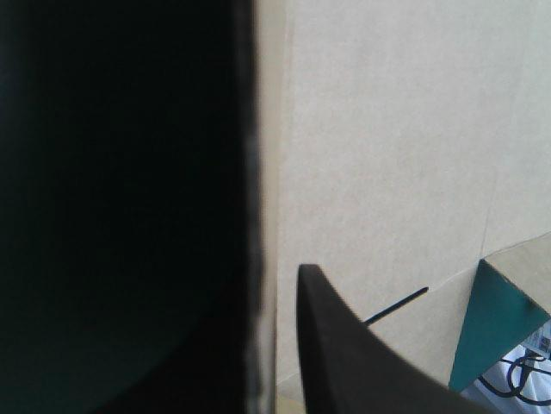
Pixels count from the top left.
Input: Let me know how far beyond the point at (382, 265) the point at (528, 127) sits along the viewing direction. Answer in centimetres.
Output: ~6.0 cm
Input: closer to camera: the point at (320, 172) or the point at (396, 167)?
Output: the point at (320, 172)
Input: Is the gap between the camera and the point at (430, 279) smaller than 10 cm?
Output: nope
